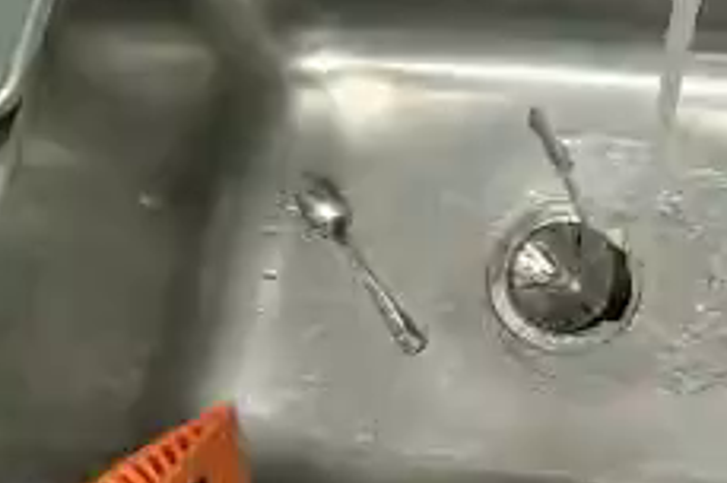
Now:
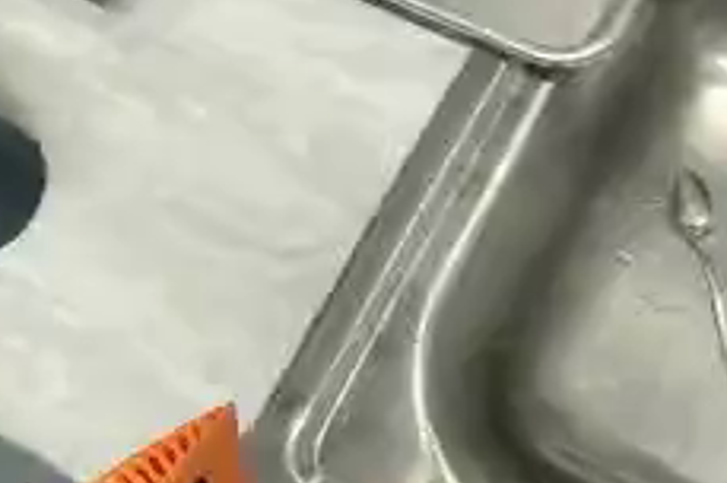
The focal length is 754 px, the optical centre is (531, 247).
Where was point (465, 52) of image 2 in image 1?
out of view
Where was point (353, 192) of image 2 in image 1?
out of view
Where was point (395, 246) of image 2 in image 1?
out of view
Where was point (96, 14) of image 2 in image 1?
out of view
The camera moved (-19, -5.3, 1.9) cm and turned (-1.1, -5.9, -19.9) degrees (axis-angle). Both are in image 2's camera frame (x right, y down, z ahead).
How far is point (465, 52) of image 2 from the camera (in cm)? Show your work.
In image 1: out of view, so can't triangulate
Depth by eye: about 35.7 cm
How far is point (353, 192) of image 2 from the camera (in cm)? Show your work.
In image 1: out of view, so can't triangulate
Depth by eye: about 34.2 cm
